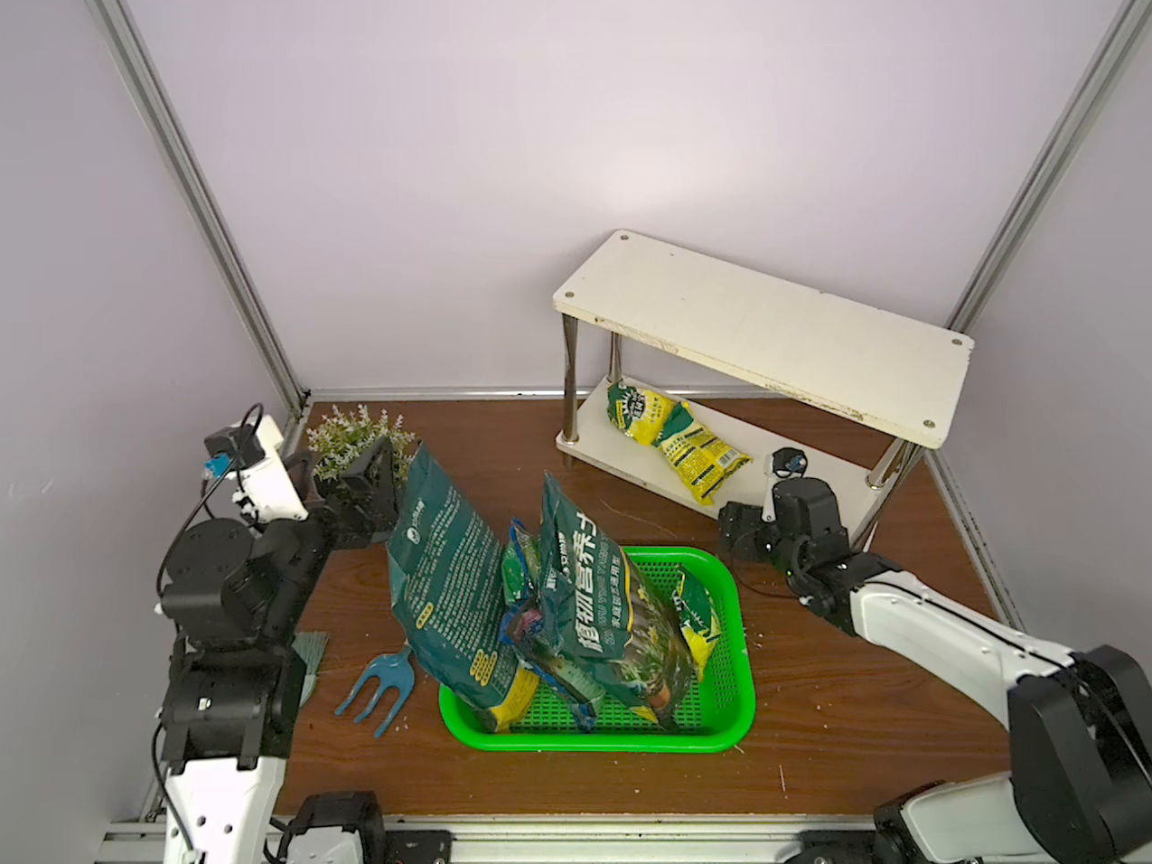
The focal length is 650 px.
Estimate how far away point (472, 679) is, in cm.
72.6
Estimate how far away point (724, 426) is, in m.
1.10
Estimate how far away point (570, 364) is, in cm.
94.9
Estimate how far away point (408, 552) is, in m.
0.67
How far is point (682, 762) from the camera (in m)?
0.82
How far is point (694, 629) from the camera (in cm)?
80.7
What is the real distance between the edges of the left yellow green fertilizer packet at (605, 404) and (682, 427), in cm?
13.0
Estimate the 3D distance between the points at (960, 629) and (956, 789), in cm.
17.7
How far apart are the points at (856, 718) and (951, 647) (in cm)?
39.5
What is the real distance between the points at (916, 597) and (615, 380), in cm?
68.0
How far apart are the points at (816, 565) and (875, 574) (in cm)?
6.7
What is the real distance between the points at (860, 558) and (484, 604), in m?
0.42
